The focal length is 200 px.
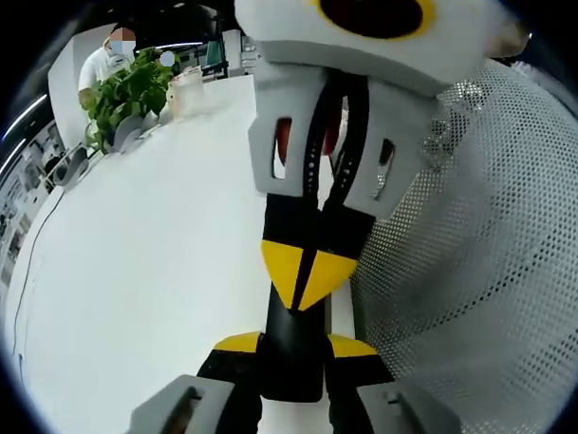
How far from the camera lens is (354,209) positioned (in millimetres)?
91

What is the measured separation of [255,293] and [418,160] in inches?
5.75

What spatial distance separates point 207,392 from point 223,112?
1.832ft

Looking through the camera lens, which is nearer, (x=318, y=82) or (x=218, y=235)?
(x=318, y=82)

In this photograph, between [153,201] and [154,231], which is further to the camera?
[153,201]

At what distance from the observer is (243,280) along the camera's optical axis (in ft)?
0.529

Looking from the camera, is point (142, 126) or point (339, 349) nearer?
point (339, 349)

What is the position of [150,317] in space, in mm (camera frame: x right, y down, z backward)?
(-128, 87, -133)

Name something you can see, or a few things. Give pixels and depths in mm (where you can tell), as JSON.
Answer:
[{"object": "slim black remote", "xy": [292, 371], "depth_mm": 92}, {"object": "white table", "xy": [154, 274], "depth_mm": 162}, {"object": "white perforated mesh panel", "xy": [476, 257]}, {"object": "person", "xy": [101, 66]}, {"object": "leafy plant", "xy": [125, 96]}]

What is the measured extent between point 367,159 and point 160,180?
0.304 metres

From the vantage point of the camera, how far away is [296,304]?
125mm

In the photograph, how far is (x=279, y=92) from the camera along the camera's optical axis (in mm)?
74

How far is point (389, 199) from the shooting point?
8.5cm

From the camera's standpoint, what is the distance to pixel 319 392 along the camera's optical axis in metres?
0.090

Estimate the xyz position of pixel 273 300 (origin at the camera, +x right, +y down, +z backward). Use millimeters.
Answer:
(-11, 61, -138)

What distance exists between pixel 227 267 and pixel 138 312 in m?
0.106

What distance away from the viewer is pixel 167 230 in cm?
20.0

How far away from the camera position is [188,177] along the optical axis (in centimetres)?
26.5
